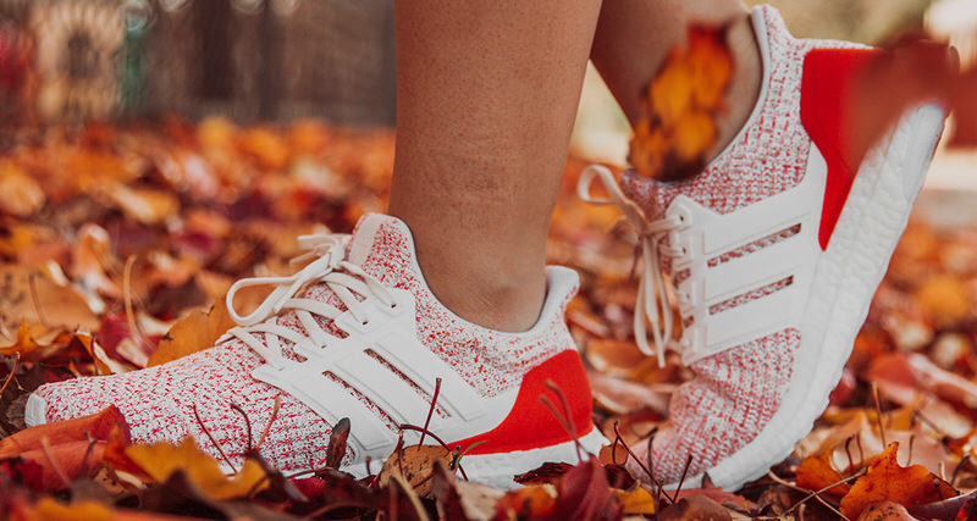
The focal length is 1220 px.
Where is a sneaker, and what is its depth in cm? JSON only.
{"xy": [358, 370], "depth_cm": 53.4}
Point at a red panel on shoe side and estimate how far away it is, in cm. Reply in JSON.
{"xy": [831, 122], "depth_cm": 59.3}
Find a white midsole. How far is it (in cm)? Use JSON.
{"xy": [842, 288], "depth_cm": 59.8}
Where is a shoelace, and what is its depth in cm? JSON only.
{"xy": [647, 265], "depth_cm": 65.5}
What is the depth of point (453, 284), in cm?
54.7
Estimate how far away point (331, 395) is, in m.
0.53
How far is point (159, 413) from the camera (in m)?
0.50
